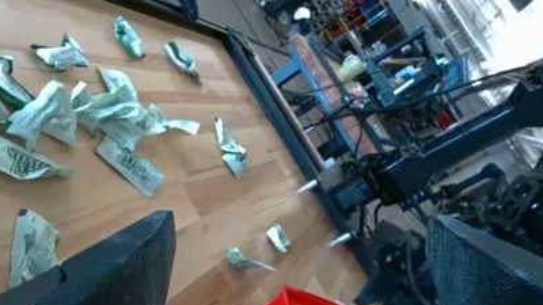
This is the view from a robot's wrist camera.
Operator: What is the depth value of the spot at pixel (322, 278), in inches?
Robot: Approximately 23.4 inches.
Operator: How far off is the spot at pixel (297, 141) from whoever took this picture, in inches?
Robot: Approximately 31.5 inches.
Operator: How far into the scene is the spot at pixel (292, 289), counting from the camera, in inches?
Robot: Approximately 14.7 inches.
